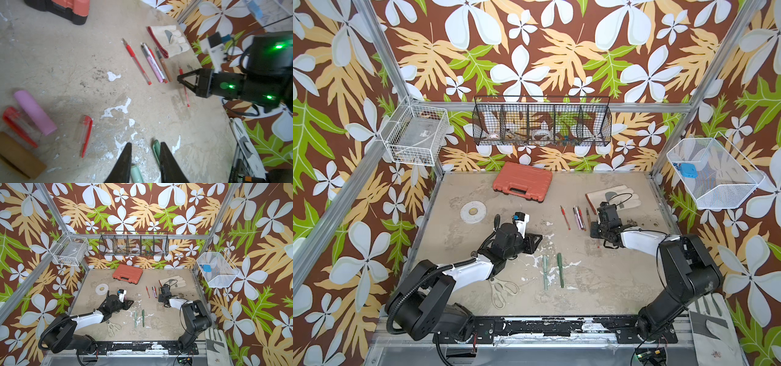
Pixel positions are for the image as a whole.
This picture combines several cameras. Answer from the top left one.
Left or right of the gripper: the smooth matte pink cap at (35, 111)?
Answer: Left.
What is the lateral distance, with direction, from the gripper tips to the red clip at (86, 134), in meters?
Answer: Left 0.088 meters.
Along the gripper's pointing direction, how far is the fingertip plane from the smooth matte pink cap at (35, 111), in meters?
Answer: 0.037 meters.
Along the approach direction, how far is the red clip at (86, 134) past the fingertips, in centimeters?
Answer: 4.8 centimeters.
